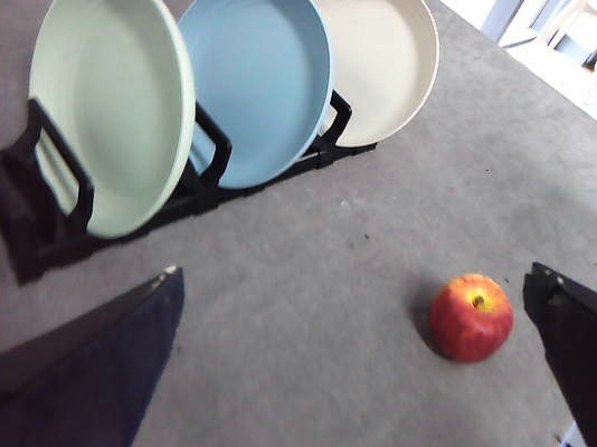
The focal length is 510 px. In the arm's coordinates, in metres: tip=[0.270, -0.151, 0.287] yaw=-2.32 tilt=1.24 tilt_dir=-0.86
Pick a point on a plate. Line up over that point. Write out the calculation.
Plate: pixel (111, 69)
Going straight down, the gripper lands: below the image
Offset right in the image ≈ -0.163 m
Offset up in the image ≈ 0.299 m
Image right, in the arm's axes = (cos(yaw), sin(yaw)) = (cos(-2.32), sin(-2.32)) = (-0.681, -0.732)
Image up, in the arm's axes = (-sin(yaw), cos(yaw)) = (0.732, -0.681)
Move = offset right × image right + offset up × image up = -0.163 × (-0.681, -0.732) + 0.299 × (0.732, -0.681) = (0.330, -0.084) m
New position = tip + move = (0.270, -0.151) + (0.330, -0.084) = (0.600, -0.235) m
Distance to move = √(0.330² + (-0.084)²) = 0.341 m
Lined up before the move (within 0.02 m)? 0.341 ≥ 0.02, so no
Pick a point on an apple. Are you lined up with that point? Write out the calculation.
Apple: pixel (472, 310)
Going straight down, the gripper lands: below the image
Offset right in the image ≈ 0.168 m
Offset up in the image ≈ 0.167 m
Image right, in the arm's axes = (cos(yaw), sin(yaw)) = (cos(-2.32), sin(-2.32)) = (-0.681, -0.732)
Image up, in the arm's axes = (-sin(yaw), cos(yaw)) = (0.732, -0.681)
Move = offset right × image right + offset up × image up = 0.168 × (-0.681, -0.732) + 0.167 × (0.732, -0.681) = (0.008, -0.237) m
New position = tip + move = (0.270, -0.151) + (0.008, -0.237) = (0.278, -0.388) m
Distance to move = √(0.008² + (-0.237)²) = 0.237 m
Lined up (within 0.02 m)? 0.237 ≥ 0.02, so no
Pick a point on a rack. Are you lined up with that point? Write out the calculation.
Rack: pixel (44, 237)
Going straight down, the gripper lands: below the image
Offset right in the image ≈ -0.170 m
Offset up in the image ≈ 0.181 m
Image right, in the arm's axes = (cos(yaw), sin(yaw)) = (cos(-2.32), sin(-2.32)) = (-0.681, -0.732)
Image up, in the arm's axes = (-sin(yaw), cos(yaw)) = (0.732, -0.681)
Move = offset right × image right + offset up × image up = -0.170 × (-0.681, -0.732) + 0.181 × (0.732, -0.681) = (0.248, 0.001) m
New position = tip + move = (0.270, -0.151) + (0.248, 0.001) = (0.518, -0.150) m
Distance to move = √(0.248² + 0.001²) = 0.248 m
Lined up (within 0.02 m)? 0.248 ≥ 0.02, so no
